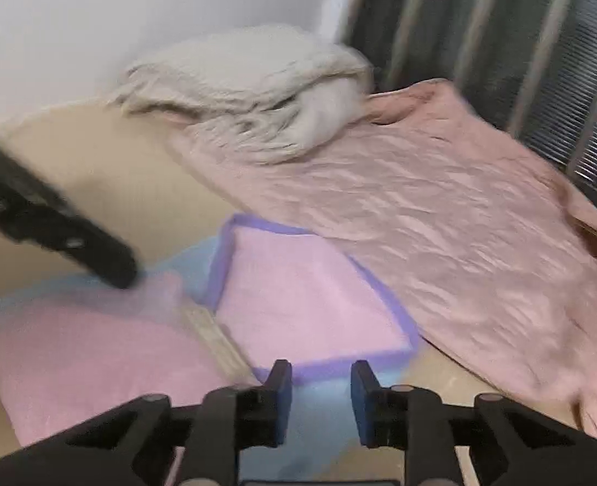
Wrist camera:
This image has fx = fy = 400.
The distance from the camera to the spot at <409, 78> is 75.9 cm.
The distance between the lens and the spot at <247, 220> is 33.5 cm.
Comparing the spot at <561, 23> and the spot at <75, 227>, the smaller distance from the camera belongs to the spot at <75, 227>.
